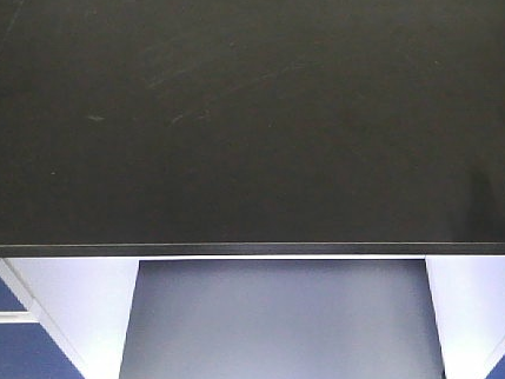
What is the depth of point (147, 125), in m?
0.69
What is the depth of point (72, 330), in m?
0.90
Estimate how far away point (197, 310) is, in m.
1.35
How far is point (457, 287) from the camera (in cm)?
113.9
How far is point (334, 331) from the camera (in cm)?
131.1
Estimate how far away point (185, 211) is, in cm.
61.0
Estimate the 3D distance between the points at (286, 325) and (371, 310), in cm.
20.0
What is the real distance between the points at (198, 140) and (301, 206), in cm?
14.9
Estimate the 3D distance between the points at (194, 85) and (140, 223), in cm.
21.0
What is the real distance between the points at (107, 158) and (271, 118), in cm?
19.4
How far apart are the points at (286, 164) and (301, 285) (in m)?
0.80
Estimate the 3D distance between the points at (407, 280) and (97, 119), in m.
0.93
